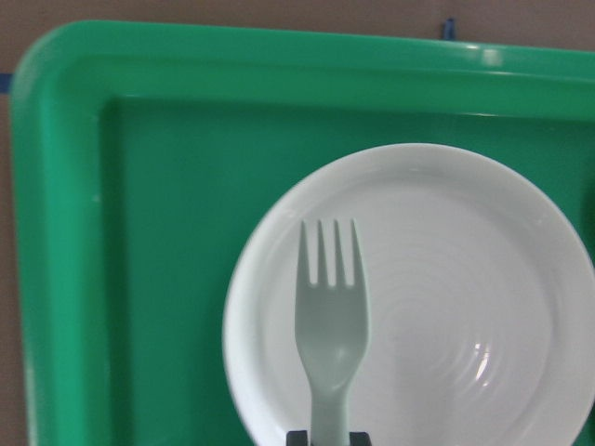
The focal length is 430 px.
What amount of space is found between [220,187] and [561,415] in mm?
209

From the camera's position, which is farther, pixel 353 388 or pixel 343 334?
pixel 353 388

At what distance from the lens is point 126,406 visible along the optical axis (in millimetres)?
204

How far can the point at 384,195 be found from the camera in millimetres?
207

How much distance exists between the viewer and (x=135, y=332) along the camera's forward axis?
0.20 m

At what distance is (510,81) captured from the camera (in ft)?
0.61

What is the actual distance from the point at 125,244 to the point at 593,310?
23.3 centimetres

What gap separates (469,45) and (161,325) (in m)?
0.18

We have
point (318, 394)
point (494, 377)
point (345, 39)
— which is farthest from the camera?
point (494, 377)

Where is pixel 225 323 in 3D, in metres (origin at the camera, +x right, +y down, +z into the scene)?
(-0.033, 0.046, 0.198)

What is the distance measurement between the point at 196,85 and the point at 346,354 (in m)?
0.12

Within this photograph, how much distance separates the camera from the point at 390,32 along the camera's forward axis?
209 millimetres

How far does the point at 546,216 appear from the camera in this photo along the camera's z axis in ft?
0.69

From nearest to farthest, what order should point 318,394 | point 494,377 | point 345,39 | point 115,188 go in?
point 318,394 → point 345,39 → point 115,188 → point 494,377

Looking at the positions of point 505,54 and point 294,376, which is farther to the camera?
point 294,376

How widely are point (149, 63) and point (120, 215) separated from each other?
0.07 metres

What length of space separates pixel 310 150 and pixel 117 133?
0.291 ft

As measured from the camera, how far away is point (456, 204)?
0.696 feet

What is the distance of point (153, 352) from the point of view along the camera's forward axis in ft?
0.67

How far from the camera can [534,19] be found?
0.22m

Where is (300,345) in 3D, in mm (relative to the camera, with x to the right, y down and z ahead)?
(1, 43, 153)

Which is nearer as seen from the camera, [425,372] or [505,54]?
[505,54]

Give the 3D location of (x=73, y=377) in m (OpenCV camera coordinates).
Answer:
(-0.097, 0.066, 0.187)
